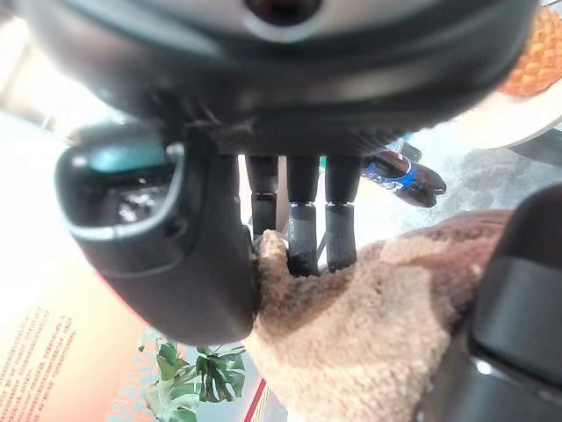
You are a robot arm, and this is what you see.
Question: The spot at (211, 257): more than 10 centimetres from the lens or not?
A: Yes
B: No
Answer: B: No

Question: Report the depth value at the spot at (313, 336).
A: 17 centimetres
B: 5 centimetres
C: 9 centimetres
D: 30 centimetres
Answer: C: 9 centimetres

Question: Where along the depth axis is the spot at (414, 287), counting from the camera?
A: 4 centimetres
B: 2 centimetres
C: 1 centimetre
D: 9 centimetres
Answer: D: 9 centimetres

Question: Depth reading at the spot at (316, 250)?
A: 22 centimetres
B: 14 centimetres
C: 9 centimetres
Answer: B: 14 centimetres

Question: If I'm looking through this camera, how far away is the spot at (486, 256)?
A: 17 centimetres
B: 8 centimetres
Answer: B: 8 centimetres

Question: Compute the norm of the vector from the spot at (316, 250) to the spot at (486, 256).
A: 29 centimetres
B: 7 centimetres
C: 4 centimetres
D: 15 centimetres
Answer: B: 7 centimetres

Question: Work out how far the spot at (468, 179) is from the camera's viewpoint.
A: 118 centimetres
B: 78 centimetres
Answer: B: 78 centimetres

